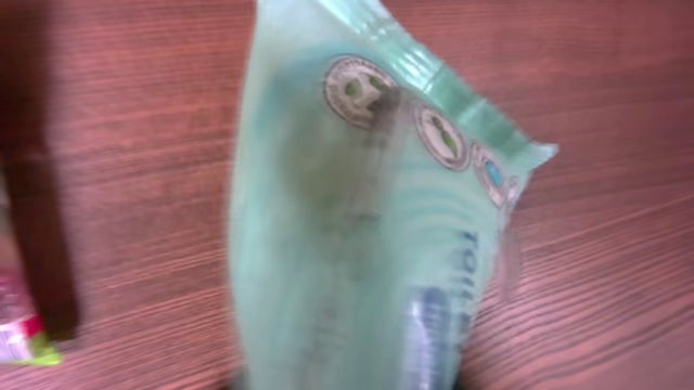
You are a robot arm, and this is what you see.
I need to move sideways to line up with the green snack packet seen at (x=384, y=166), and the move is 0.021 metres to the right.
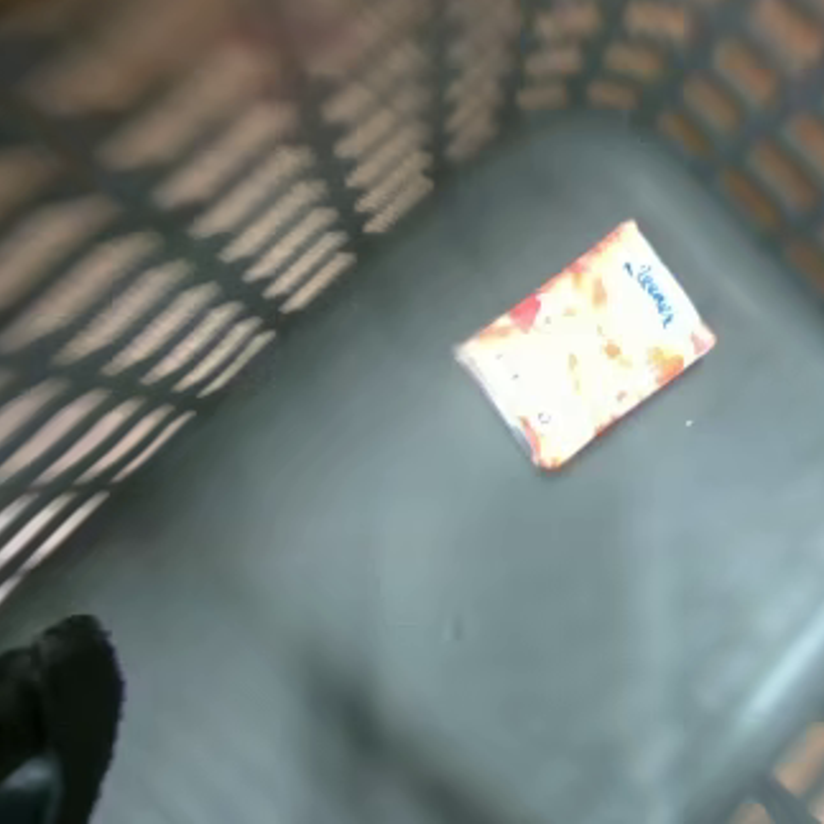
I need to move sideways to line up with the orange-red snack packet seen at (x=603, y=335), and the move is 0.031 metres to the right.
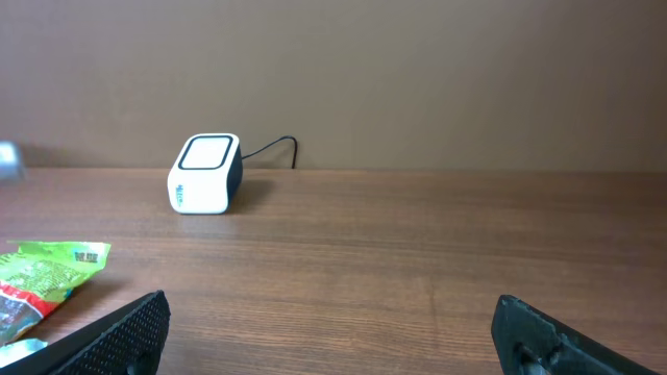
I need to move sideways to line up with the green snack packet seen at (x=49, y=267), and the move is 0.290 metres to the left.
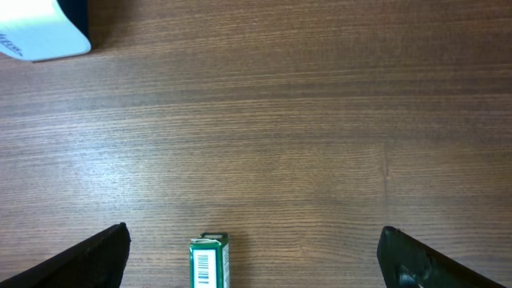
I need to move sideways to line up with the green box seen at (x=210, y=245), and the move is 0.034 metres to the left.
